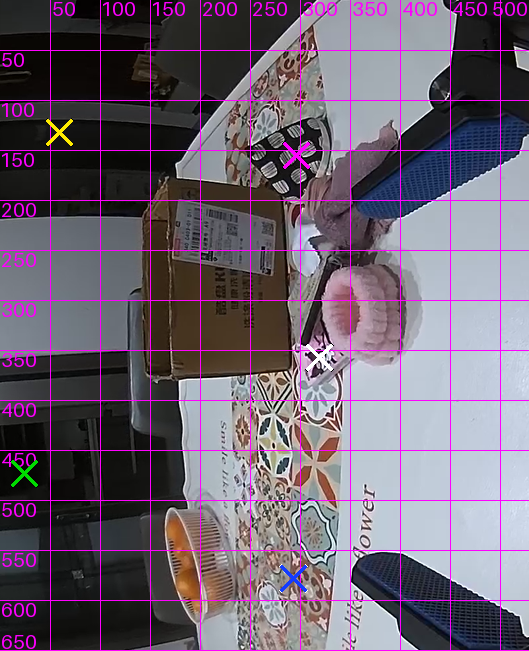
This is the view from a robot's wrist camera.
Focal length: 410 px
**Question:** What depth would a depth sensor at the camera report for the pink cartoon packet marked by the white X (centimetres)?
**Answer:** 40.2 centimetres.

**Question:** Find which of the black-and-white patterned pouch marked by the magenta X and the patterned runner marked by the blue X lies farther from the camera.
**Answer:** The patterned runner.

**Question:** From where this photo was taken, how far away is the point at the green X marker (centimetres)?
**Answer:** 314.1 centimetres.

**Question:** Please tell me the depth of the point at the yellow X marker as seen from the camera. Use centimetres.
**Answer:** 264.6 centimetres.

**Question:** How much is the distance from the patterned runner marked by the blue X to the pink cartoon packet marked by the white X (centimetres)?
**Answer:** 32.4 centimetres.

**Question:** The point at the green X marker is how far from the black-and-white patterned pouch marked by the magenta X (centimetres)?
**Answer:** 386.6 centimetres.

